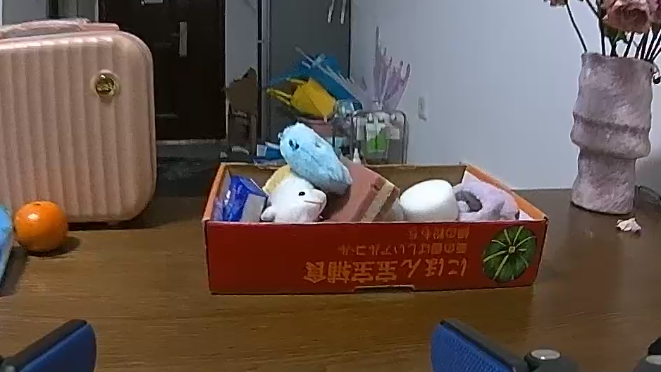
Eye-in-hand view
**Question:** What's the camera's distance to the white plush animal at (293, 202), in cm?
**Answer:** 50.3cm or so.

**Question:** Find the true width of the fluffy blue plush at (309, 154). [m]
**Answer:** 0.045m, roughly.

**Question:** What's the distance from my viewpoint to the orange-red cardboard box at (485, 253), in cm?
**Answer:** Close to 46.4cm.

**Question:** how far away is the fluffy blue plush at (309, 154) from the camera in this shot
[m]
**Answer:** I'd say 0.523m.

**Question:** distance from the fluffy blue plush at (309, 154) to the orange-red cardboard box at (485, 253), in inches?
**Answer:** Looks like 7.8in.

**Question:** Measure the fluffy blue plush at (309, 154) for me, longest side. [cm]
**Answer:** Roughly 8.8cm.

